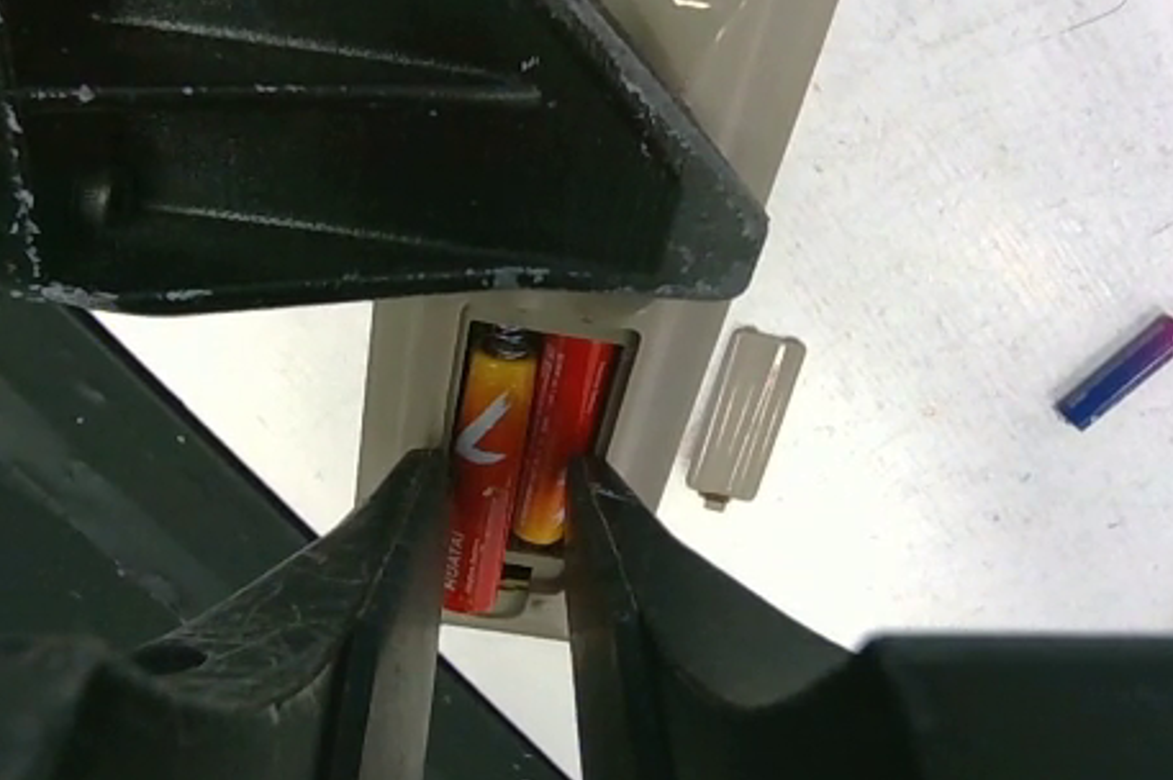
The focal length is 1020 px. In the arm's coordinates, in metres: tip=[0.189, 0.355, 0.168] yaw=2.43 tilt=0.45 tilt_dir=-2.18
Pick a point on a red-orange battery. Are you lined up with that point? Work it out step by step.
Red-orange battery: at (494, 409)
Going straight down, the gripper lands at: (501, 467)
Error right in the picture ≈ -0.001 m
Error up in the picture ≈ 0.011 m
Picture right, in the arm's axes = (cos(yaw), sin(yaw)) = (cos(2.43), sin(2.43)) = (-0.757, 0.653)
Picture up, in the arm's axes = (-sin(yaw), cos(yaw)) = (-0.653, -0.757)
Move = error right · picture right + error up · picture up = -0.001 · (-0.757, 0.653) + 0.011 · (-0.653, -0.757) = (-0.006, -0.009) m
Goal = tip + move = (0.189, 0.355) + (-0.006, -0.009) = (0.183, 0.346) m
Length of the move = √((-0.006)² + (-0.009)²) = 0.011 m
Lined up (within 0.02 m)? 0.011 < 0.02, so yes
